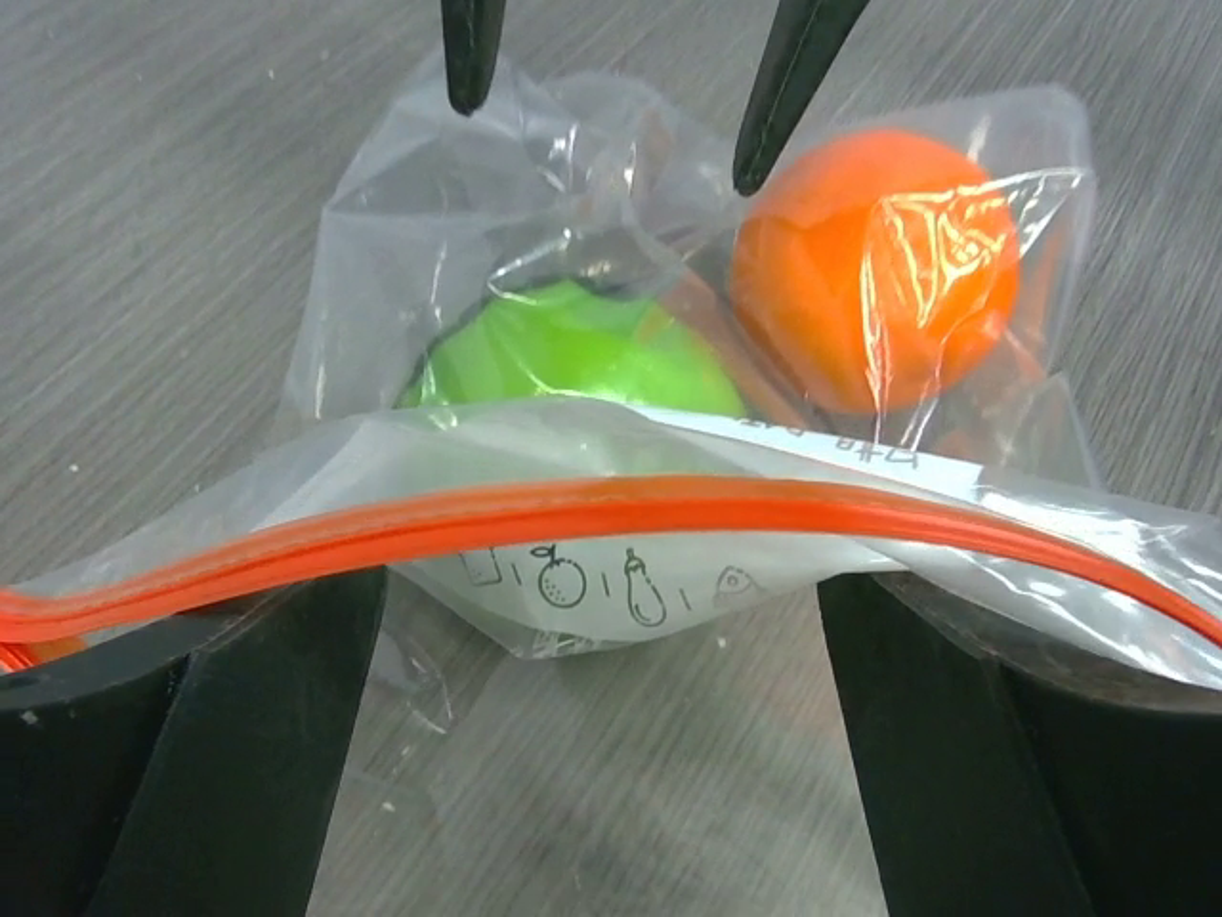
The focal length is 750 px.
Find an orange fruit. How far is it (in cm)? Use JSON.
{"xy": [875, 253], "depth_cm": 18.7}
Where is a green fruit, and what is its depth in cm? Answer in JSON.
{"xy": [558, 339], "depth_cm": 16.6}
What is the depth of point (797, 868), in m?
0.185
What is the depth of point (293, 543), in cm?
9.6
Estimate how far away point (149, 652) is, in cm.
8.4
